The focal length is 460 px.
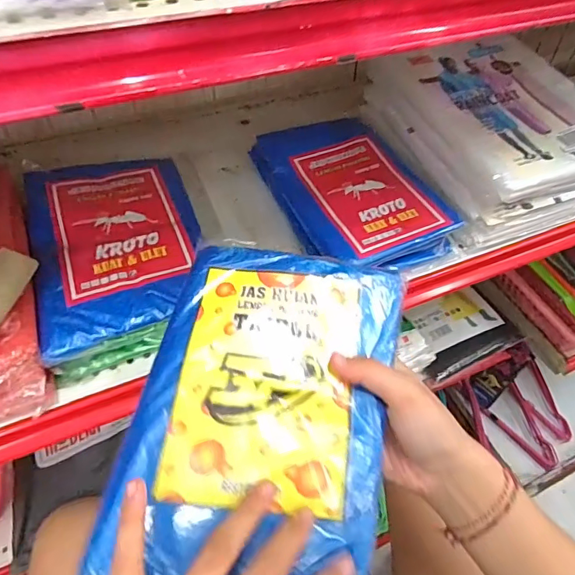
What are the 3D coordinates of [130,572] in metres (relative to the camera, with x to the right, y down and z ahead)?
(-0.069, 0.126, 0.220)

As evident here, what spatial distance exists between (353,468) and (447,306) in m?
0.53

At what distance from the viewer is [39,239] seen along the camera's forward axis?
1.261 feet

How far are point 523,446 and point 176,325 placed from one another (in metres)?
0.96

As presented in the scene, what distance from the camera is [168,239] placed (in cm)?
38.8

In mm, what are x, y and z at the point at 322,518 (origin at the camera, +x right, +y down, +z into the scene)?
(19, 124, 258)

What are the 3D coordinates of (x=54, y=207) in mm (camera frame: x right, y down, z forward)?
(-198, -69, 405)

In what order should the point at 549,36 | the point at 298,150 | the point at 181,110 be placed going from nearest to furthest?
the point at 298,150
the point at 181,110
the point at 549,36

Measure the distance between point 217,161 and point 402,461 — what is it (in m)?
0.38

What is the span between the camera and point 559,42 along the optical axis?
734 mm

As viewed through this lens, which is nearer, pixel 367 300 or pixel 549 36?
pixel 367 300

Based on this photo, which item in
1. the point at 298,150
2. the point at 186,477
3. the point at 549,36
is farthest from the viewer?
the point at 549,36

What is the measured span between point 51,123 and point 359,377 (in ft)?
1.70

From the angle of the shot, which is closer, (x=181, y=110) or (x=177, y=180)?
(x=177, y=180)

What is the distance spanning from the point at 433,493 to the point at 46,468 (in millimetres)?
496

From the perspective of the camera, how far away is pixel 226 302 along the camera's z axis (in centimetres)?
30.8

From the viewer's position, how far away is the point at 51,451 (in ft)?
1.99

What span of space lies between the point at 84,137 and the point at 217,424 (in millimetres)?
451

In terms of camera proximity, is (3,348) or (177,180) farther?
(177,180)

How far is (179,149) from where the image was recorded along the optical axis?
21.56 inches

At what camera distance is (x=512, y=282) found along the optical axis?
2.443 feet

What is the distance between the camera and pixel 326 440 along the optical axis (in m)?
0.27

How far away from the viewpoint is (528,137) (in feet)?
1.37
